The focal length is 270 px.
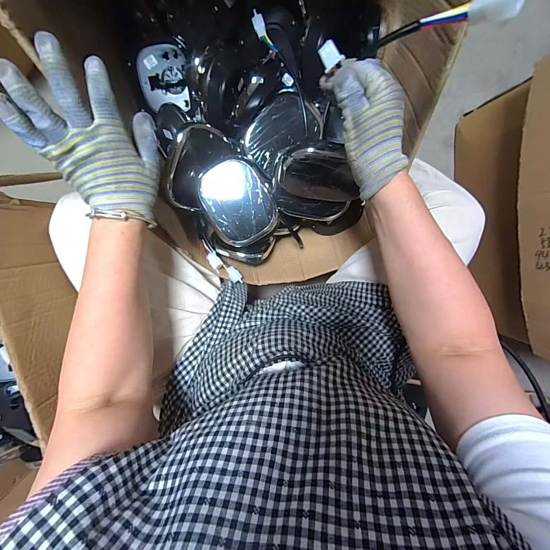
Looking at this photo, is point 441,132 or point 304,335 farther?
point 441,132

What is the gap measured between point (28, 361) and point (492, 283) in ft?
2.97

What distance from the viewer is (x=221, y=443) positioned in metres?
0.22

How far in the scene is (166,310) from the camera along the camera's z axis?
1.335 feet

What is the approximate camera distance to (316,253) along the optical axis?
58.9cm

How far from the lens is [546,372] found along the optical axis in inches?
39.31

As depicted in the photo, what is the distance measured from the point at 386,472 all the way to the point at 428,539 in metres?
0.04

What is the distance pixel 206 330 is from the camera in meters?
0.43

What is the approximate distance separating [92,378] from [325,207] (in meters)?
0.41

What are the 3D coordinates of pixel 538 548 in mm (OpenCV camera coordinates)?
(158, 164, 165)

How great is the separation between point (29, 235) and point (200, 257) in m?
0.23

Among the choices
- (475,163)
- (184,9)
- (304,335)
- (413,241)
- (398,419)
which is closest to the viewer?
(398,419)

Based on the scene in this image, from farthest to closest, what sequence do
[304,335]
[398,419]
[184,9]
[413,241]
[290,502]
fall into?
[184,9]
[304,335]
[413,241]
[398,419]
[290,502]

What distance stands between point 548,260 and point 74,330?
78.0 centimetres

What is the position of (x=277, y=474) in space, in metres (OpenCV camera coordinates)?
(0.002, 0.151, 0.208)

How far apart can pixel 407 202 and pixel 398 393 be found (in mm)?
306

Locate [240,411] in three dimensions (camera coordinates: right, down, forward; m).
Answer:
(-0.031, 0.125, 0.251)

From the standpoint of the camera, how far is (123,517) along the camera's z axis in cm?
18.7

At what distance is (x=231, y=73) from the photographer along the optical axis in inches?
19.24

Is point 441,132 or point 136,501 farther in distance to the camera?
point 441,132

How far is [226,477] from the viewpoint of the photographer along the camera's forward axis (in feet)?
0.66

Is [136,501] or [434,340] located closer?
[136,501]

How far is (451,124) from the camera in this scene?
0.83 metres
